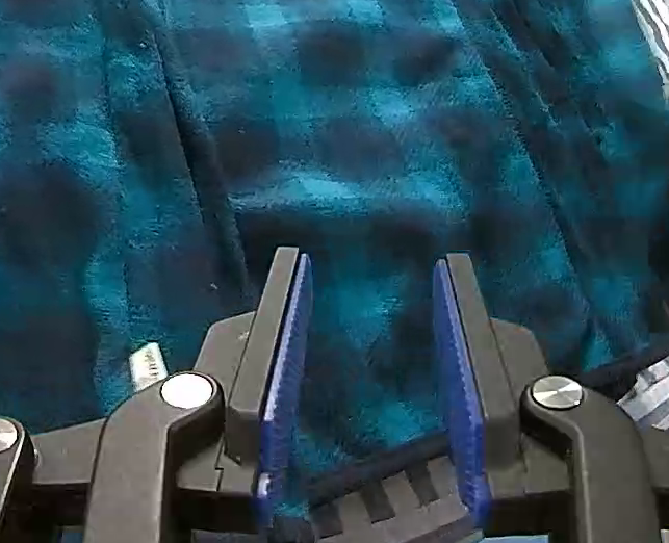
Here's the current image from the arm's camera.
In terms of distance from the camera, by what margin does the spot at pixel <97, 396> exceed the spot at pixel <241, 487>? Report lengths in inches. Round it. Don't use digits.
four inches
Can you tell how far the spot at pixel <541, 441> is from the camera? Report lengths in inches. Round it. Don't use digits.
three inches
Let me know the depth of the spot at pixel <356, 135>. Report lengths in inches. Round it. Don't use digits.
twelve inches
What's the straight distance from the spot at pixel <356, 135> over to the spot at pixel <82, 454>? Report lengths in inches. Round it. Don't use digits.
nine inches
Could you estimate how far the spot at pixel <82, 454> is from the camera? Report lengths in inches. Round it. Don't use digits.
three inches
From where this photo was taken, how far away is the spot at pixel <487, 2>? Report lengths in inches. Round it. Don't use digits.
fifteen inches
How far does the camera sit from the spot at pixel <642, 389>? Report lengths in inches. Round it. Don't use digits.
twelve inches
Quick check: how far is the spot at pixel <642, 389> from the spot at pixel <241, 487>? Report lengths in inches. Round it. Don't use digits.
twelve inches
